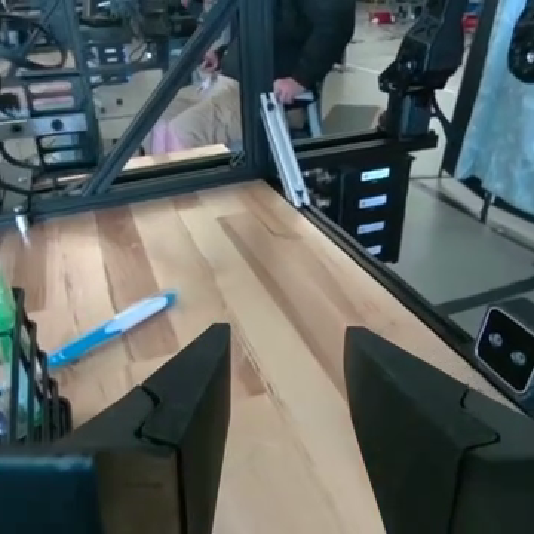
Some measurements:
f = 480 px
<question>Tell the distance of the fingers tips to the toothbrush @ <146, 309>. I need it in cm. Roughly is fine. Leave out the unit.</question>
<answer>30</answer>
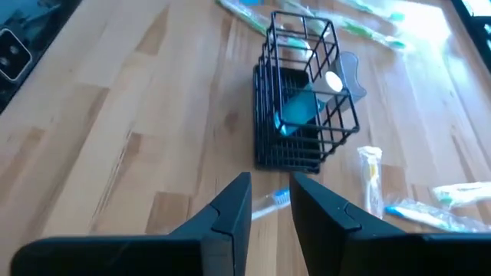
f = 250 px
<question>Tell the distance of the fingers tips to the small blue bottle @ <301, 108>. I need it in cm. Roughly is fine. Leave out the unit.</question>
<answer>18</answer>
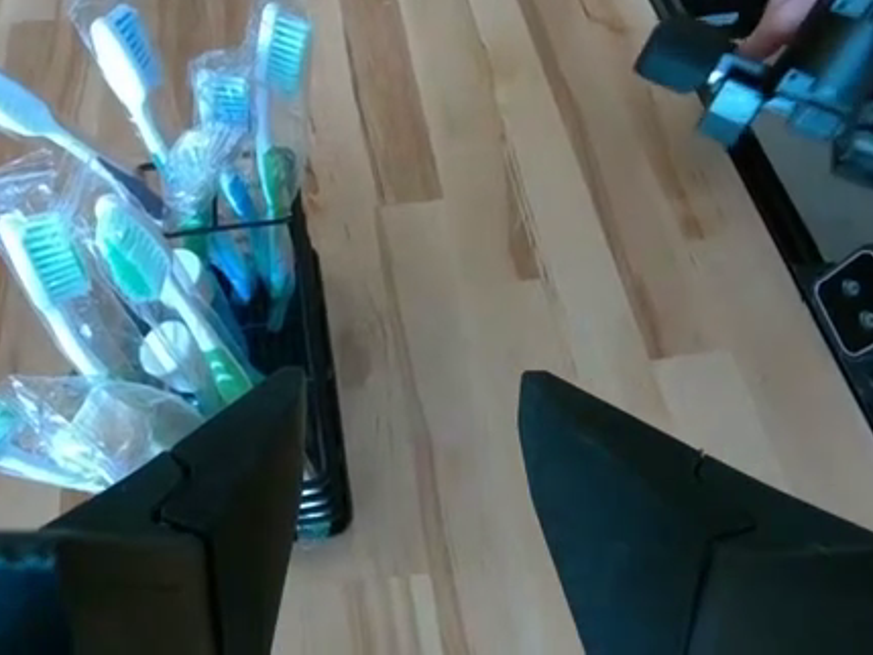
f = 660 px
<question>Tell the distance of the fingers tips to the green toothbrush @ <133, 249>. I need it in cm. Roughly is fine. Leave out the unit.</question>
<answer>11</answer>
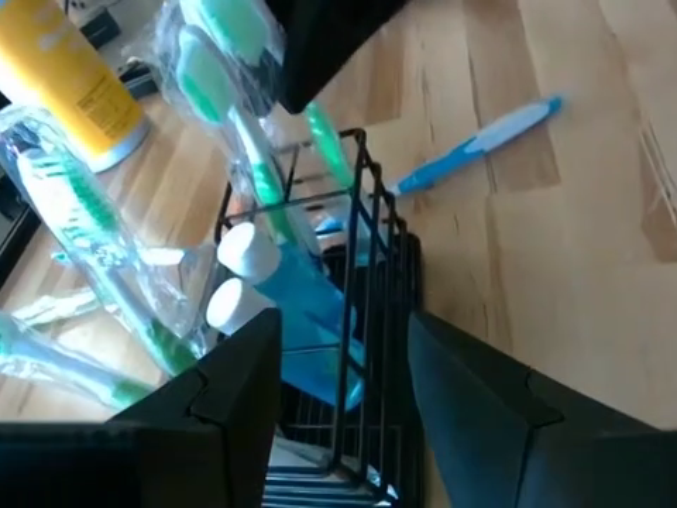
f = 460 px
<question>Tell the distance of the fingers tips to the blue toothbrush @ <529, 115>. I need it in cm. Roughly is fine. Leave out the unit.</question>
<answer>26</answer>
